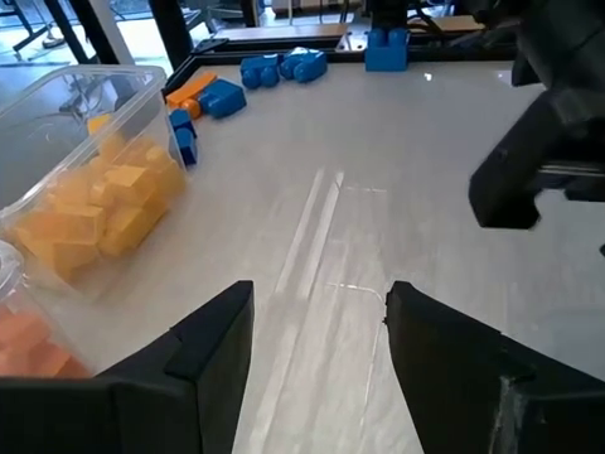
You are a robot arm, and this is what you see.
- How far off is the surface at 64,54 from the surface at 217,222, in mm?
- 3694 mm
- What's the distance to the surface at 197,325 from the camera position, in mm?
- 77 mm
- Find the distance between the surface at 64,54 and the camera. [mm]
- 3288 mm
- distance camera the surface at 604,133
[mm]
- 128 mm
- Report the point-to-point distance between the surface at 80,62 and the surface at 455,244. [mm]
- 3362 mm
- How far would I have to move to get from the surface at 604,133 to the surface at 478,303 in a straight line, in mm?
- 265 mm
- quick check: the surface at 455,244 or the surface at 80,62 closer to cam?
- the surface at 455,244
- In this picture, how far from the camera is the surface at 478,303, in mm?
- 367 mm
